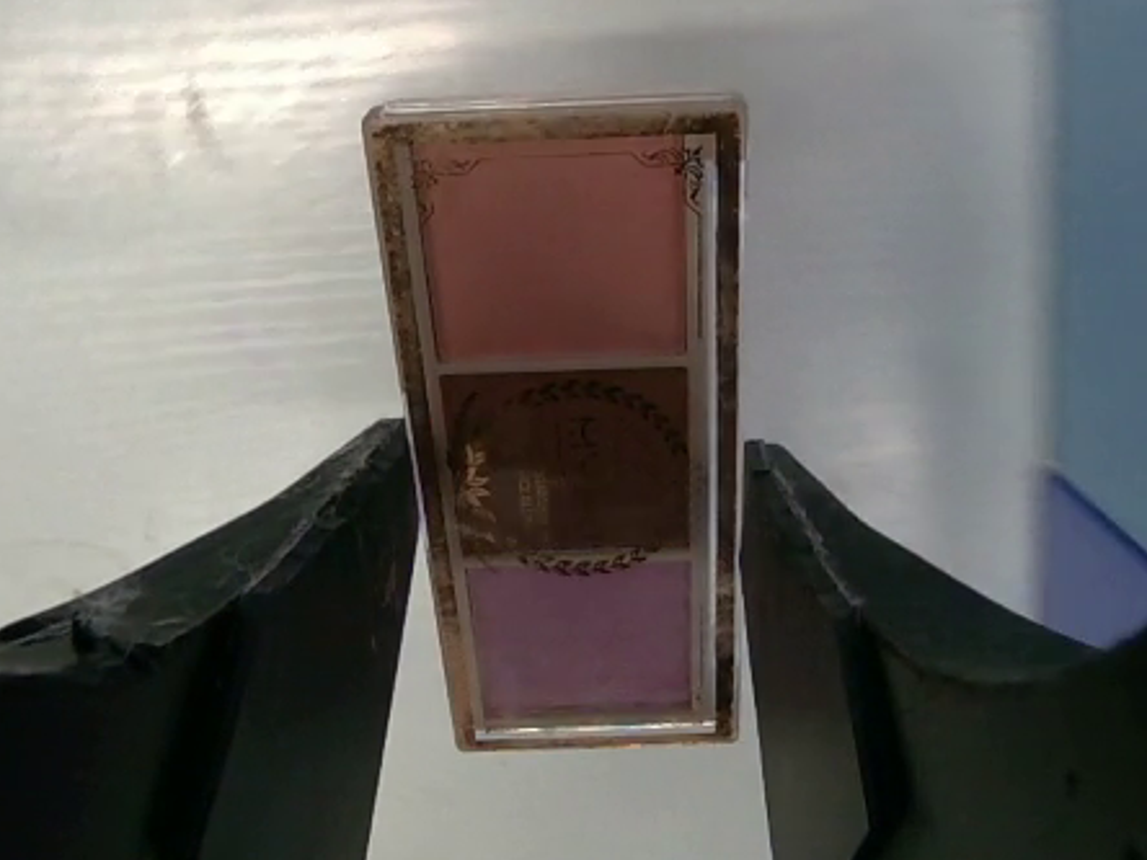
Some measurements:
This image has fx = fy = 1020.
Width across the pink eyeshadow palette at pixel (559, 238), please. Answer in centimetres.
4.3
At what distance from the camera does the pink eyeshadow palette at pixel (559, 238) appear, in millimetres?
124
